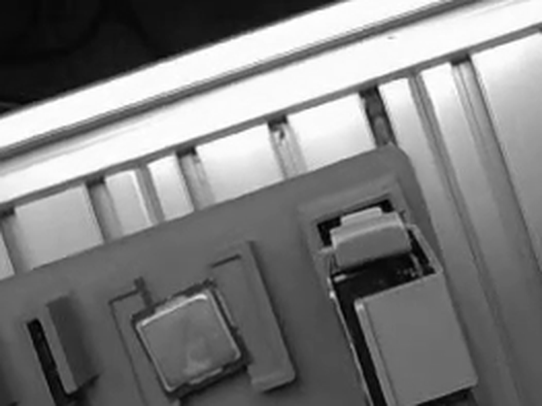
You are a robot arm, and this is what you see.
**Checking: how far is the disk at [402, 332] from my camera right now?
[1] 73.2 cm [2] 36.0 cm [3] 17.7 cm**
[3]

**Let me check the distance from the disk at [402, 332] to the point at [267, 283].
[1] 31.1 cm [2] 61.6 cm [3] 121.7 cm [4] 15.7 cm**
[4]

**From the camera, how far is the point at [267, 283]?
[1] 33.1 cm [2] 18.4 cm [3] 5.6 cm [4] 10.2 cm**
[1]

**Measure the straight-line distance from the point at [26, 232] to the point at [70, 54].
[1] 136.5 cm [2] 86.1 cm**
[2]

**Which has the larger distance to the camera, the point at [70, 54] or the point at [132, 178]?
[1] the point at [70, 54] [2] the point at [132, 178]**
[1]

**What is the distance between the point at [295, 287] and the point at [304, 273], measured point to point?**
0.7 cm

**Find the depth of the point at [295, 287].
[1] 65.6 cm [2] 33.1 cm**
[2]

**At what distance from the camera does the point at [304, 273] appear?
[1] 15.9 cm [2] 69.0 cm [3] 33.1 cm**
[3]

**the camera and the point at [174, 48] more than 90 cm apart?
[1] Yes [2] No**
[1]

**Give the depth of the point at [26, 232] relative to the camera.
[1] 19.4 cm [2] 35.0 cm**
[2]

